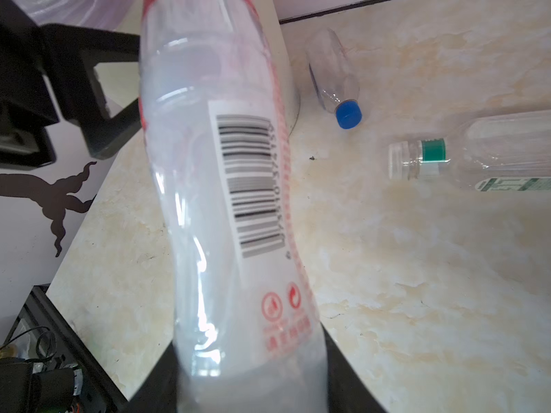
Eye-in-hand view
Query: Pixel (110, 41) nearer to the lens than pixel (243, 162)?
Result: No.
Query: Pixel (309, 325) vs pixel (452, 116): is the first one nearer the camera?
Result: Yes.
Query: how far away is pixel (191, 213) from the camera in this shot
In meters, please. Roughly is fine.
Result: 0.06 meters.
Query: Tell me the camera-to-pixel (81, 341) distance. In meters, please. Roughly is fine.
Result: 0.41 meters.
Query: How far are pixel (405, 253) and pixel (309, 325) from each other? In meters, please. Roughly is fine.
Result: 0.25 meters.
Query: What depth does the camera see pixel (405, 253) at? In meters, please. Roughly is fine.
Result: 0.27 meters.
